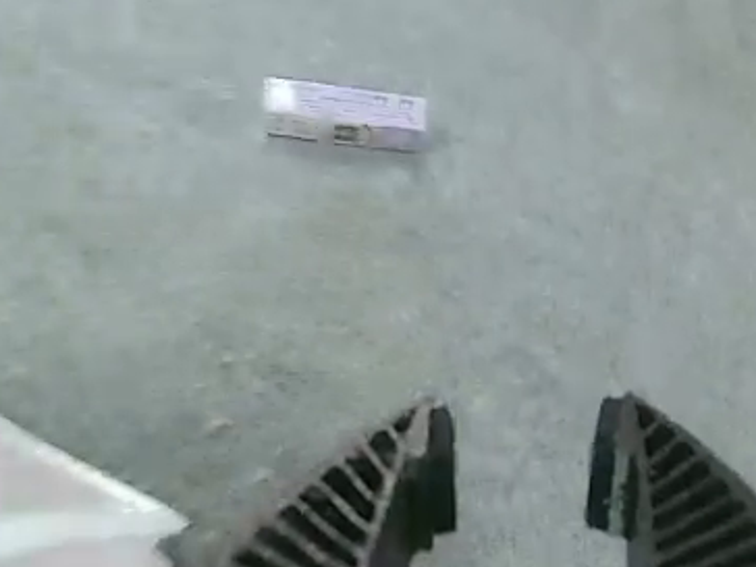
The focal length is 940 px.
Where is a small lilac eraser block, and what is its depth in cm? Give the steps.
Pixel: (343, 117)
Opposite edges: (263, 106), (426, 124)
Size in the image = sqrt((426 - 263)**2 + (124 - 106)**2) = 164 px
True size ~ 6.2 cm
Distance from the camera = focal length * true size / size in the image = 940 * 6.2 / 164 = 35.5 cm
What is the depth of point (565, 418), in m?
0.346
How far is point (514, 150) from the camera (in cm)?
38.4
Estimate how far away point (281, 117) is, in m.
0.360
